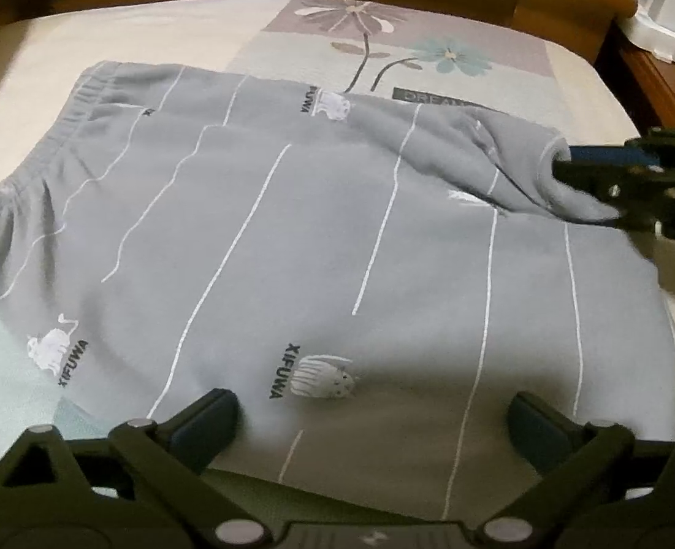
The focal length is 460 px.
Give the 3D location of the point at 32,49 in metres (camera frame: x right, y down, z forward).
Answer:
(-0.271, -0.197, 0.298)

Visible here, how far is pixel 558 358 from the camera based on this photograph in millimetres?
144

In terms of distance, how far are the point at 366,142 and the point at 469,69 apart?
0.15 meters

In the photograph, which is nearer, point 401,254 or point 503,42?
point 401,254

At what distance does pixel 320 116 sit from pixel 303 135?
17mm

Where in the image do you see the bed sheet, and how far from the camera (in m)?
(428,54), 0.307 m

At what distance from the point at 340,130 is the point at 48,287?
0.481 ft

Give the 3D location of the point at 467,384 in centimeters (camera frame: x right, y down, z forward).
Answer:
(4.1, 3.5, 13.9)

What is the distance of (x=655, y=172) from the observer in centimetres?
14.7

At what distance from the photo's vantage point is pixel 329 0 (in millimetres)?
368

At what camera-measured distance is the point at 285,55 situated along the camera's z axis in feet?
0.93

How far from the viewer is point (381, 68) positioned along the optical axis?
28.1cm

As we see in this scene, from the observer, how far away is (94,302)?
0.505 feet

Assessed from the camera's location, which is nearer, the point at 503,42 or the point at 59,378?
the point at 59,378

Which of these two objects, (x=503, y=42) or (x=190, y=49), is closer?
(x=190, y=49)

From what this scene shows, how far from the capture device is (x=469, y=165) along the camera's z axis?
19.6 cm

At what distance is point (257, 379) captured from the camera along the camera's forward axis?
13.8cm

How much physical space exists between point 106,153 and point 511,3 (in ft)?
1.23
